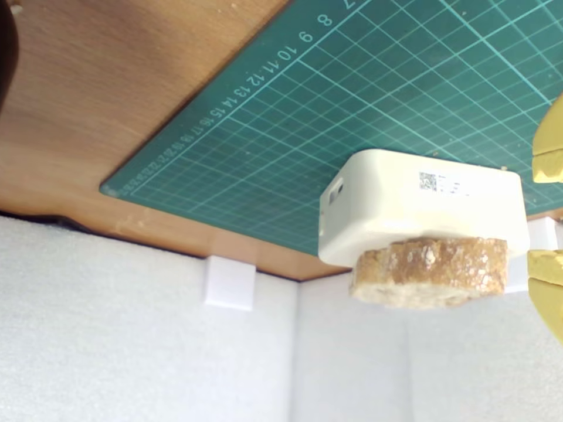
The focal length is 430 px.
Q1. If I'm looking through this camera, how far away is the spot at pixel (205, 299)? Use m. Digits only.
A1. 0.630

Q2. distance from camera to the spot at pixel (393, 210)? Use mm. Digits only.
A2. 312

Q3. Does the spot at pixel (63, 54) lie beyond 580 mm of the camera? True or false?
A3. False

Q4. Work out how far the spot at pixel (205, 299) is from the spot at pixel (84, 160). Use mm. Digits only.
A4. 300

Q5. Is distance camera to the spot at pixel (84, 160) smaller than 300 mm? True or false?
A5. False

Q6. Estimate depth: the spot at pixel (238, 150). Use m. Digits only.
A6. 0.351

